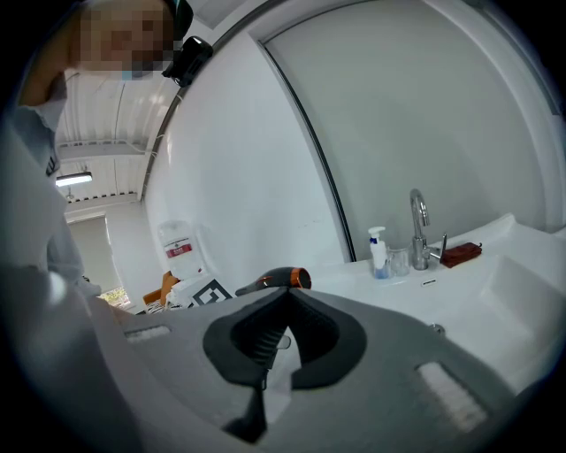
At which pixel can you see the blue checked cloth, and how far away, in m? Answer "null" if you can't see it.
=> null
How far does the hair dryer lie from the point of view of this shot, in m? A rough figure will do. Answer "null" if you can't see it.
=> Approx. 0.27 meters.
